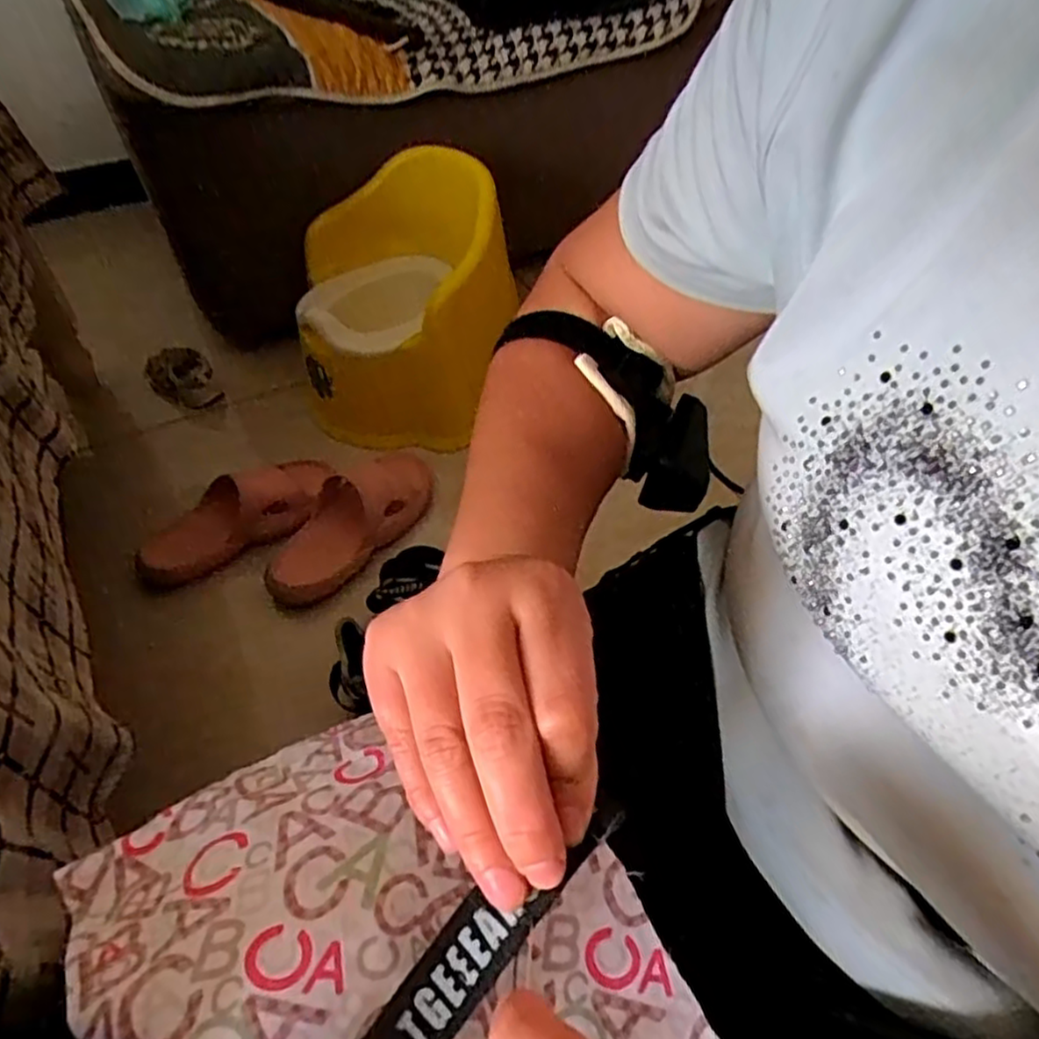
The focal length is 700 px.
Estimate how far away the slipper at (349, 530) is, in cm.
89.1
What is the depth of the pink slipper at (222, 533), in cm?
88.0
